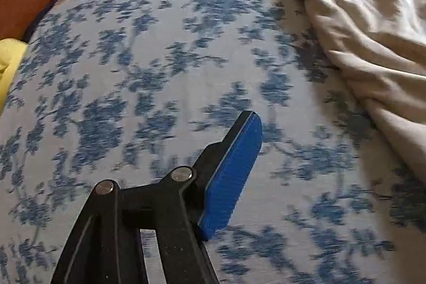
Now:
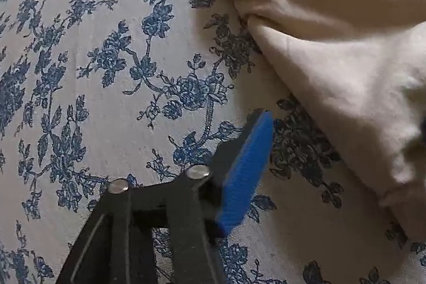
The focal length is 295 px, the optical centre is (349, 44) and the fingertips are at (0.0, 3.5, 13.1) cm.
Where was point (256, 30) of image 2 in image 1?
[375, 111]
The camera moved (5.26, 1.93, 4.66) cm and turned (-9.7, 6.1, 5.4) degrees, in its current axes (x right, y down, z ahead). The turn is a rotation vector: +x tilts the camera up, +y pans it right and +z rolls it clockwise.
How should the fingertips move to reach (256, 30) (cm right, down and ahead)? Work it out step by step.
In image 1: (375, 111)
Lens distortion: small
Corrected for the turn = (375, 111) rotated by (9.7, -6.1, -5.4) degrees = (347, 59)
Disparity in x = 347 - 256 = 91 px
Pixels from centre = 347 - 349 = -2 px
Depth = (focal length * move right - pixels from centre * move ahead) / disparity = (295 * 5.26 - (-2) * 4.66) / 91 = (1551.7 - (-9.32)) / 91 = 1561.02 / 91 = 17.2 cm
Right of the camera: about -5.6 cm
Down from the camera: about -0.9 cm
Offset = (right, down, depth) - fingertips = (-5.6, -0.9, 17.2) - (0.0, 3.5, 13.1) = (-5.6, -4.4, 4.1) cm
Between the fingers? no
